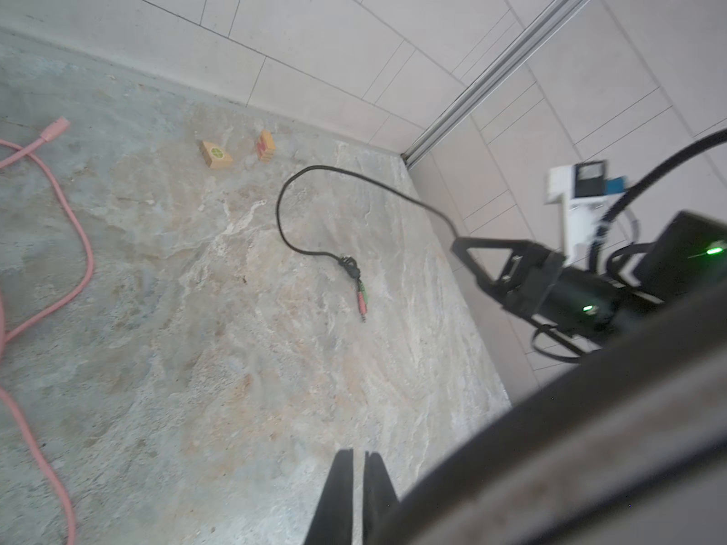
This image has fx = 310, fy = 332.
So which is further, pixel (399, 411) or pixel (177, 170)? My answer is pixel (399, 411).
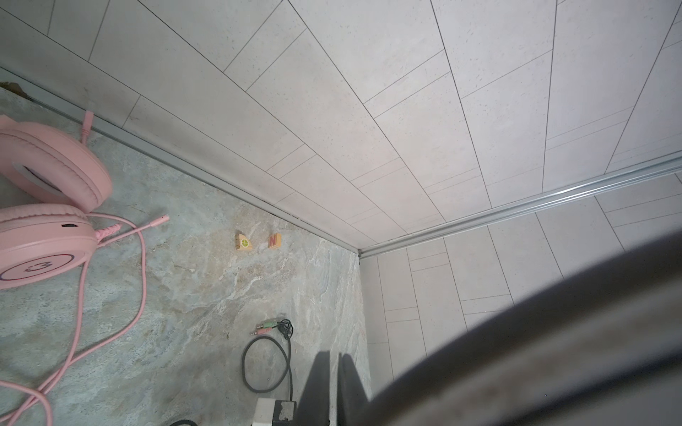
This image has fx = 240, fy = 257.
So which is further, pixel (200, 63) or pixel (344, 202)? My answer is pixel (344, 202).
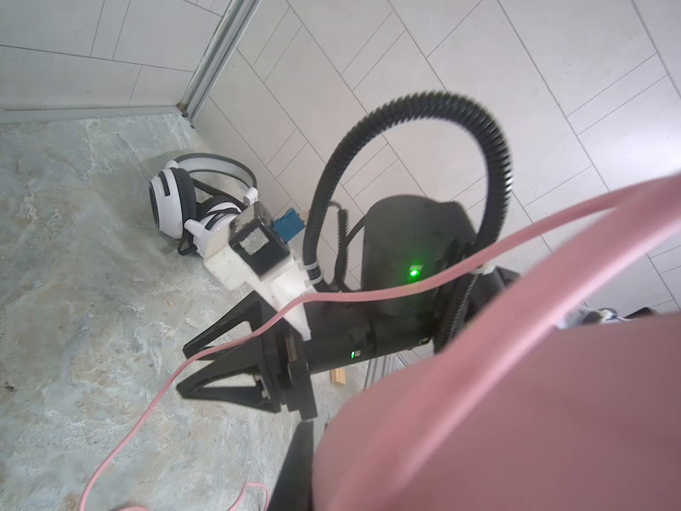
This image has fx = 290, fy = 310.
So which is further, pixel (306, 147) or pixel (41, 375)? My answer is pixel (306, 147).
